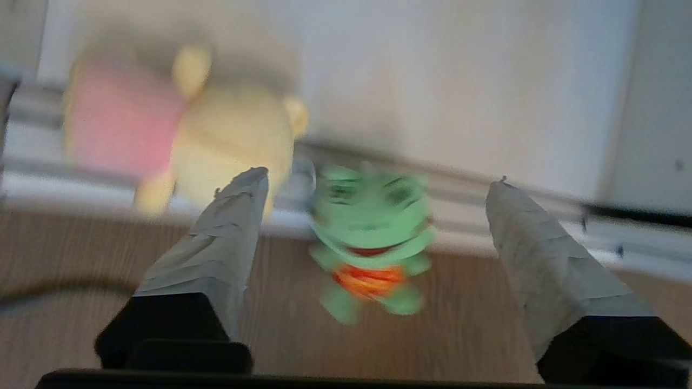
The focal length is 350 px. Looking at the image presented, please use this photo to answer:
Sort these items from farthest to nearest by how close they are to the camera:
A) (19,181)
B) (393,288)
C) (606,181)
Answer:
(606,181)
(393,288)
(19,181)

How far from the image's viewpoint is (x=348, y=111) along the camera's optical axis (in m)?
0.413

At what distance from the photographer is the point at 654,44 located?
57.2 cm

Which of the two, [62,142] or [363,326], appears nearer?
[62,142]

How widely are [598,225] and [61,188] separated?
72.1cm

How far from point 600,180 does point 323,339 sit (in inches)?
21.36

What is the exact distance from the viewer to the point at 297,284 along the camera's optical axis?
47.2 cm

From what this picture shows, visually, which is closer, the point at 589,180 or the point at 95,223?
the point at 95,223

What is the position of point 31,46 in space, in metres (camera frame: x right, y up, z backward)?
(-0.246, 0.118, -0.274)

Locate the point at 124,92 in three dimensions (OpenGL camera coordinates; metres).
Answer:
(-0.171, 0.082, -0.270)

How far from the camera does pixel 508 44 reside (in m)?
0.507

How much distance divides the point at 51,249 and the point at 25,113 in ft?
0.468

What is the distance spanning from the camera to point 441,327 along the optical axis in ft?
1.906

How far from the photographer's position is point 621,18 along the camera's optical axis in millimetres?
616

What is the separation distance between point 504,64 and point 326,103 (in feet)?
0.936

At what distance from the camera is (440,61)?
46.0cm

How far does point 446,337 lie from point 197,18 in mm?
570

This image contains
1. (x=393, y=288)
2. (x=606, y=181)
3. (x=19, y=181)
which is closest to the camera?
(x=19, y=181)

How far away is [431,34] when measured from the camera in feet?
1.482

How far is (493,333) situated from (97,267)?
61.4 cm

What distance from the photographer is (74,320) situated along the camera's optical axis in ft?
1.223

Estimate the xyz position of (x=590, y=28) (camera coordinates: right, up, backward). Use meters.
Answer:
(0.407, 0.282, -0.582)
